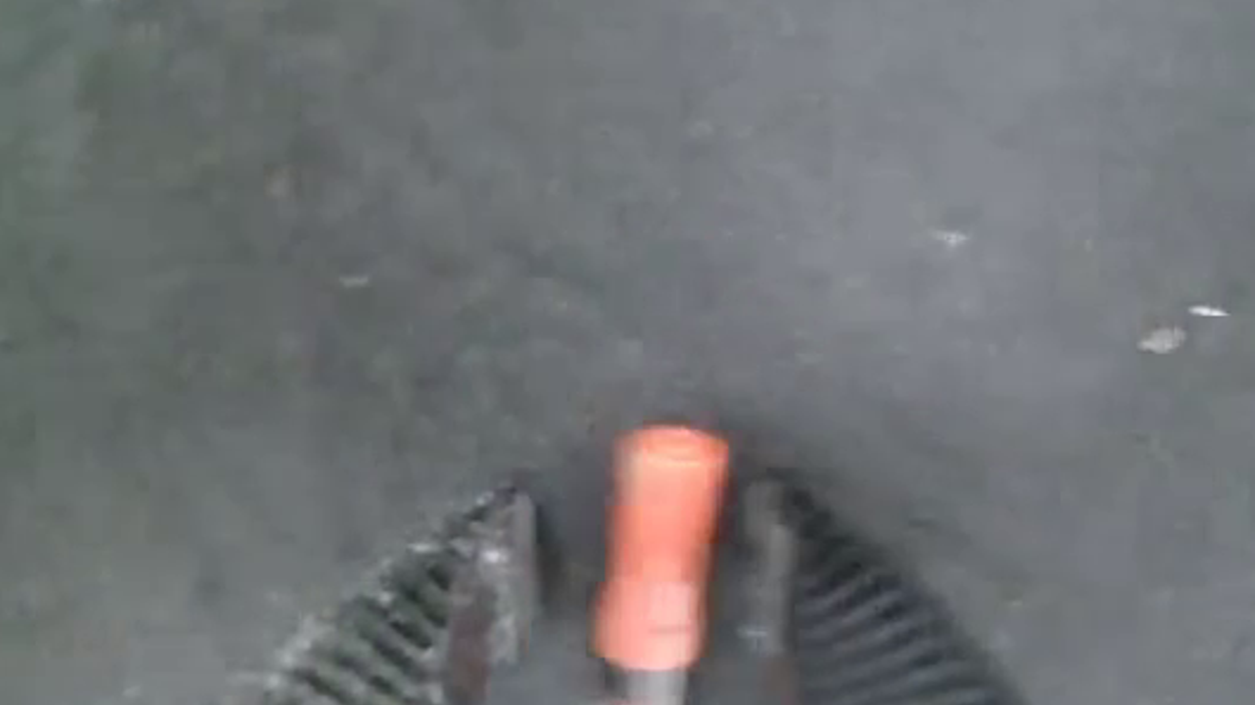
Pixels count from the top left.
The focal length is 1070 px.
(1) teleop here, will the orange-red cap at (x=672, y=468) fit between the pads at 0.9 inches open?
Solution: Yep
(2) How long is the orange-red cap at (x=672, y=468) physically? Reply in plain English.
Solution: Tip to tip, the orange-red cap at (x=672, y=468) measures about 1.0 inches.
(3) How far into the scene is the orange-red cap at (x=672, y=468), counting from the camera? Reply in plain English.
Solution: The distance between the lens and the orange-red cap at (x=672, y=468) is 4.4 inches.
